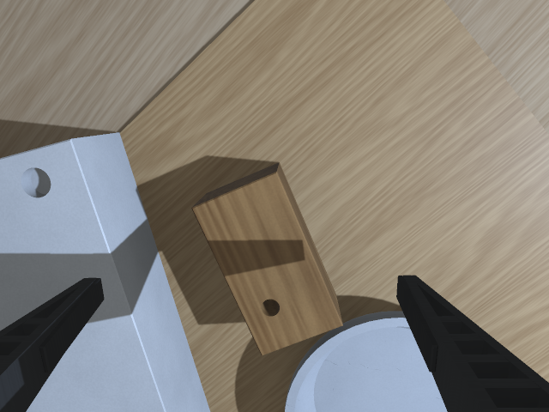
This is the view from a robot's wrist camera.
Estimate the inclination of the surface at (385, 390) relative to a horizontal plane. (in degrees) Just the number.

0

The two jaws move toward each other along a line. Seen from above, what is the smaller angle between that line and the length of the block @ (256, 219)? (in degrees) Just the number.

68

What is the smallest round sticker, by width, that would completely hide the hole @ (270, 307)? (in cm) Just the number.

0.8

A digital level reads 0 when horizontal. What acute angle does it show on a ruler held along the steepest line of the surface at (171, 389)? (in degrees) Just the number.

90

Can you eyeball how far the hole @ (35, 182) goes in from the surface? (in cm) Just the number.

0.7

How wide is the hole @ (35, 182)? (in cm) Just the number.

1.1

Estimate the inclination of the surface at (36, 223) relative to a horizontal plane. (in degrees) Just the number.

0

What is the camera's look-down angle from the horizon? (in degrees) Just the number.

78

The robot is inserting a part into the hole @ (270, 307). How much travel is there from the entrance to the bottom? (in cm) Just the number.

1.5

